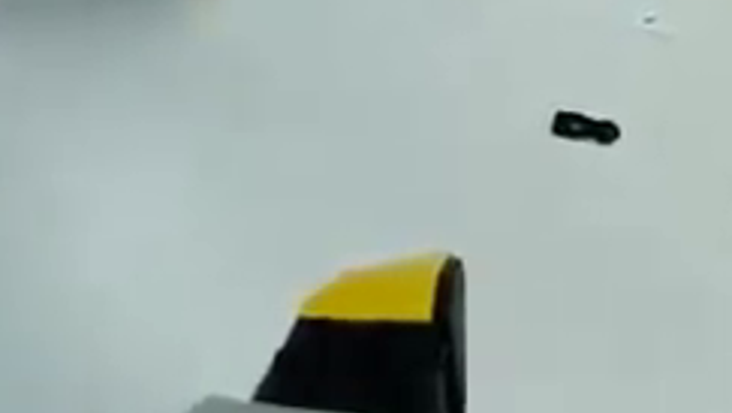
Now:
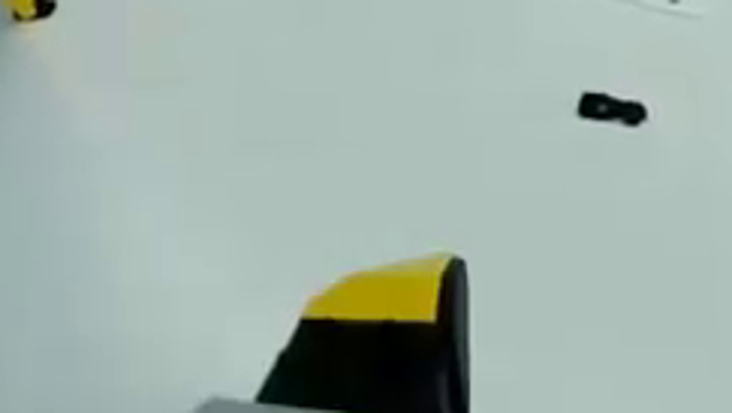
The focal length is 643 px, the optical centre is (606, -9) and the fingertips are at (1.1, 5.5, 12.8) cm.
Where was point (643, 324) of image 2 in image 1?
[621, 333]
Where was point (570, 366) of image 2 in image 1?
[553, 372]
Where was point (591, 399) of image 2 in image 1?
[576, 404]
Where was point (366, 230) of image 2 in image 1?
[351, 238]
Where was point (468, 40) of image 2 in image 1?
[449, 57]
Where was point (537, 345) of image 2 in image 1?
[520, 351]
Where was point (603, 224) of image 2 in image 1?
[581, 238]
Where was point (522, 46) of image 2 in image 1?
[502, 63]
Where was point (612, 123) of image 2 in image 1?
[586, 142]
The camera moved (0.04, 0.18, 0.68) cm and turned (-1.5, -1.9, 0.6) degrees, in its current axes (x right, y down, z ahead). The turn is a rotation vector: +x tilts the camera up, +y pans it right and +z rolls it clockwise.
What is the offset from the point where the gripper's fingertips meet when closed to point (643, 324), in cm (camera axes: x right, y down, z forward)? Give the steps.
In image 1: (621, 333)
Lens distortion: too large to triangulate
Depth ≈ 17.5 cm
Right of the camera ≈ 1.1 cm
Down from the camera ≈ 10.0 cm
Offset = (right, down, depth) - fingertips = (1.1, 10.0, 17.5) - (1.1, 5.5, 12.8) = (0.0, 4.5, 4.7) cm
Would closing now pinch that exact spot? no
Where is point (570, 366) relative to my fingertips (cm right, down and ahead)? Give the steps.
In image 1: (553, 372)
Lens distortion: too large to triangulate
Depth ≈ 15.5 cm
Right of the camera ≈ -1.0 cm
Down from the camera ≈ 10.3 cm
Offset = (right, down, depth) - fingertips = (-1.0, 10.3, 15.5) - (1.1, 5.5, 12.8) = (-2.1, 4.8, 2.7) cm
Would closing now pinch that exact spot? no
